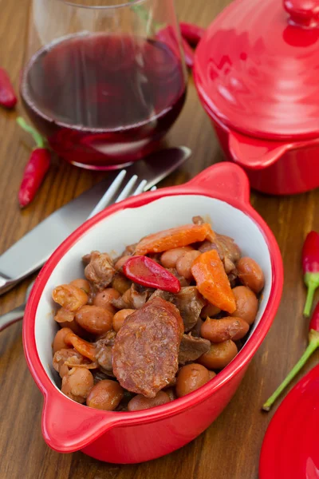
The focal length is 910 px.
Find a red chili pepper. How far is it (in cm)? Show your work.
Location: (33, 167)
Edges: (26, 205), (36, 130)
Span in the image = √((36 - 26)² + (205 - 130)²) = 76 px
Physical span ≈ 4.3 cm
Distance = focal length × physical span / span in the image = 910 × 4.3 / 76 = 51.5 cm
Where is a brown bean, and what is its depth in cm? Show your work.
Location: (224, 329)
Edges: (200, 330), (248, 327)
Span in the image = √((248 - 200)² + (330 - 327)²) = 48 px
Physical span ≈ 2.0 cm
Distance = focal length × physical span / span in the image = 910 × 2.0 / 48 = 37.9 cm
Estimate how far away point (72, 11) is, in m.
0.47
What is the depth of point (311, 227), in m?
0.49
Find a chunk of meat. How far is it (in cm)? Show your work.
Location: (148, 348)
Edges: (135, 392), (163, 299)
Span in the image = √((163 - 135)² + (392 - 299)²) = 97 px
Physical span ≈ 3.9 cm
Distance = focal length × physical span / span in the image = 910 × 3.9 / 97 = 36.6 cm
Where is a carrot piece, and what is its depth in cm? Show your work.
Location: (175, 238)
Edges: (135, 248), (211, 229)
Span in the image = √((211 - 135)² + (248 - 229)²) = 78 px
Physical span ≈ 3.6 cm
Distance = focal length × physical span / span in the image = 910 × 3.6 / 78 = 42.0 cm
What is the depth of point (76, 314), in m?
0.40
